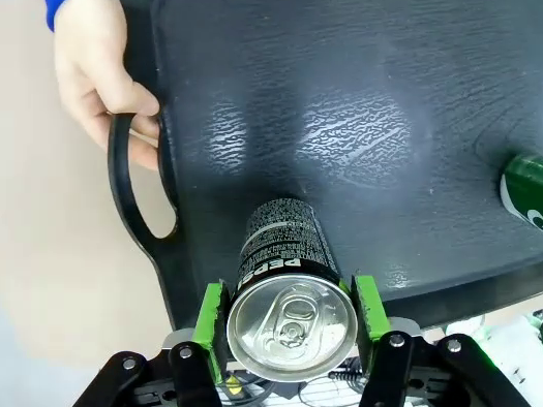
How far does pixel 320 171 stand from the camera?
0.271 metres

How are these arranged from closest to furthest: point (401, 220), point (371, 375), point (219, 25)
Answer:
point (371, 375) → point (219, 25) → point (401, 220)

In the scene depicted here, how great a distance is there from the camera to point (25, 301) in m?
0.500

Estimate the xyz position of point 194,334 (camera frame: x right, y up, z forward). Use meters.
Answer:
(-0.025, -0.044, 0.118)

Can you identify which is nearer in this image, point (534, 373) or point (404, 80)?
point (404, 80)

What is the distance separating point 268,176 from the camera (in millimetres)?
271

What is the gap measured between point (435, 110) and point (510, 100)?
0.074m

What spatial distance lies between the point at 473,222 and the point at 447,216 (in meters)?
0.028

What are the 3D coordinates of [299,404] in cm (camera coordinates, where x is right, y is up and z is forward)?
(6.6, -46.4, 77.9)

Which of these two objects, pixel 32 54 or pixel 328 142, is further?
pixel 32 54

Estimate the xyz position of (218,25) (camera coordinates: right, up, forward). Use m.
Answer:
(-0.036, 0.123, 0.236)

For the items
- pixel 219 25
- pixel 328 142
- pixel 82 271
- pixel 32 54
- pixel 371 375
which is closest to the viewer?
pixel 371 375

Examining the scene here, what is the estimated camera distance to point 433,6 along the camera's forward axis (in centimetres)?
23.4

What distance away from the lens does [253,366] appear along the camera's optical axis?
5.13 inches

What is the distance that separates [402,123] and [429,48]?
0.202 feet

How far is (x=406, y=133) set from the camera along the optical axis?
0.866 feet

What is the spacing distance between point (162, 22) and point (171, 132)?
0.263ft

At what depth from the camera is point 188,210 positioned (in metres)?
0.275

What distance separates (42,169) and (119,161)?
29.2 cm

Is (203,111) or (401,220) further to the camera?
(401,220)

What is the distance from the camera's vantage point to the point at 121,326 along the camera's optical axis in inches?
20.32

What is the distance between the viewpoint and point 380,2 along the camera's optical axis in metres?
0.234

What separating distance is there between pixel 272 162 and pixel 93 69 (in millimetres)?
138
